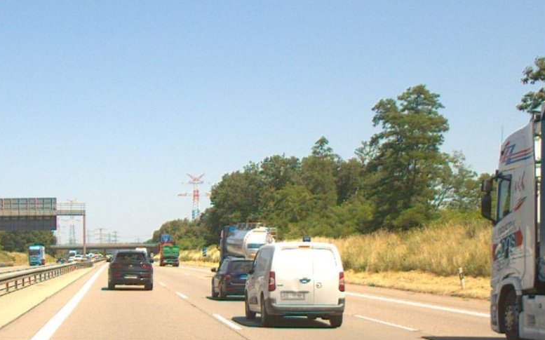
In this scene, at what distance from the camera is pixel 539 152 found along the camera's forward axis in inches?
790

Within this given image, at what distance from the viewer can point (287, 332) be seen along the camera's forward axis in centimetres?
2259

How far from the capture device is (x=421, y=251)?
62322 mm

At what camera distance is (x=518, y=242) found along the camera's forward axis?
818 inches

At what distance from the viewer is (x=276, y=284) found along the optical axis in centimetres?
2384

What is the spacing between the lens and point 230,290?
38453mm

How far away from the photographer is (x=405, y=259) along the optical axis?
63.7 metres

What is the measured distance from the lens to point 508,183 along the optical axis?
20.8m

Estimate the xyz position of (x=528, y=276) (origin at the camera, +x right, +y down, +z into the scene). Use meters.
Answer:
(4.45, 1.79, 20.41)

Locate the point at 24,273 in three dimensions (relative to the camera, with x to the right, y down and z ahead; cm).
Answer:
(-1084, 427, 4856)

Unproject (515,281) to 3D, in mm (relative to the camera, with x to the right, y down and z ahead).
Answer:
(4316, 1920, 20815)

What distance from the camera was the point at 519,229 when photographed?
20.7 meters
